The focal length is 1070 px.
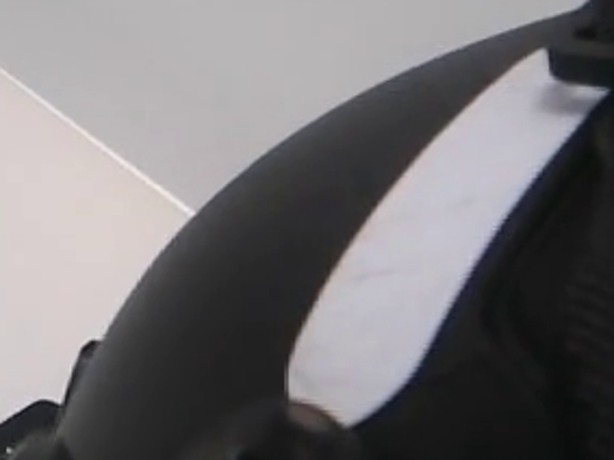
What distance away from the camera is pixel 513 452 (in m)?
0.085

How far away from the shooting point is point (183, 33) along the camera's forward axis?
0.660 m

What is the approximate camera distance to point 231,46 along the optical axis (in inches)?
25.51

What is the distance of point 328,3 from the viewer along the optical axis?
592 millimetres

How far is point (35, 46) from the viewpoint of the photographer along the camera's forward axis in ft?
2.413
